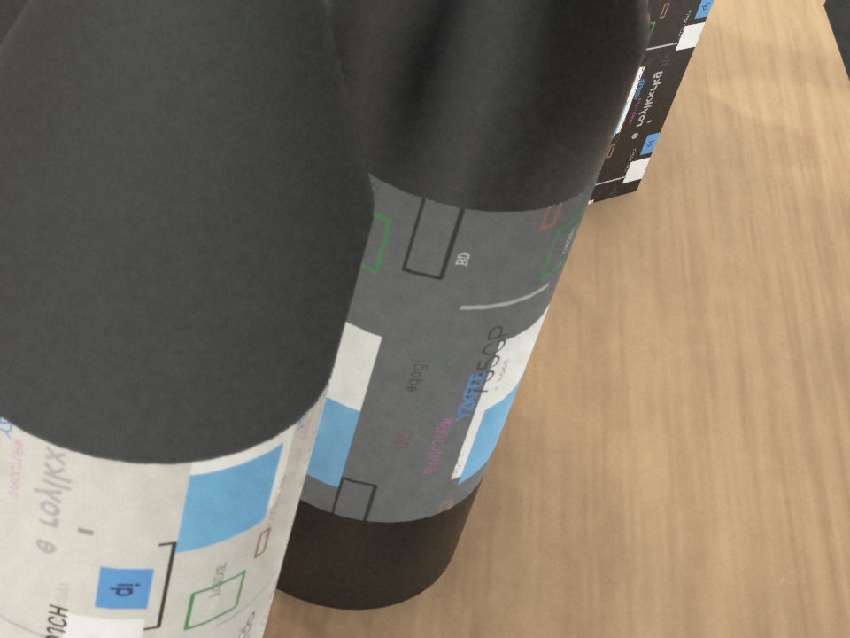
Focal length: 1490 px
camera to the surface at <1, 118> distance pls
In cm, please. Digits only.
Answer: 23.9
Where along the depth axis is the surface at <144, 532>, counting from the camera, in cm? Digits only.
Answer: 27.4
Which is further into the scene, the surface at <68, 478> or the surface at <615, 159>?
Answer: surface at <615, 159>
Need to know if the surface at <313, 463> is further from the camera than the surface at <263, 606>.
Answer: yes
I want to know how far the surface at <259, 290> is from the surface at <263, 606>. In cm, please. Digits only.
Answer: 10.4
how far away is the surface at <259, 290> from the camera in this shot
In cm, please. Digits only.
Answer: 24.3
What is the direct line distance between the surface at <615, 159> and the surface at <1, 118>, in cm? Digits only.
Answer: 39.9
